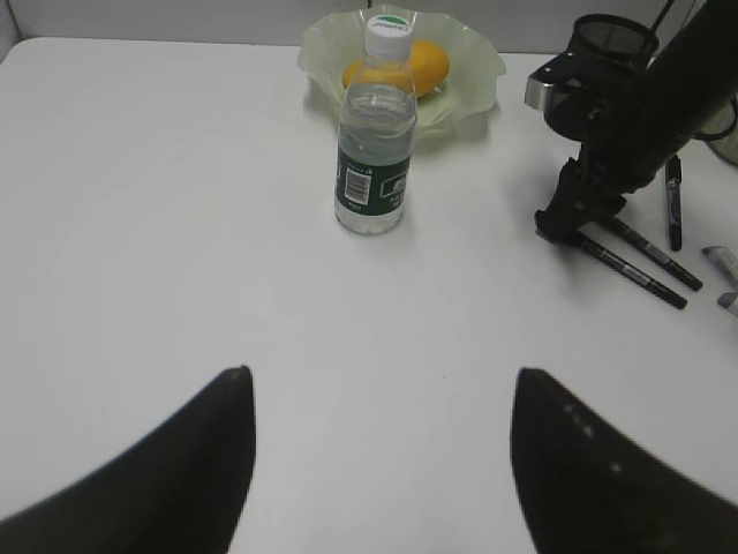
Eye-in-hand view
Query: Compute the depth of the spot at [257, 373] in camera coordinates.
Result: 387 millimeters
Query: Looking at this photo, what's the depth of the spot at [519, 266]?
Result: 472 millimeters
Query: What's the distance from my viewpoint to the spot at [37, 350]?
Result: 385 millimeters
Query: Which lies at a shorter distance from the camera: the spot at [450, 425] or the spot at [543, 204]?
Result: The spot at [450, 425]
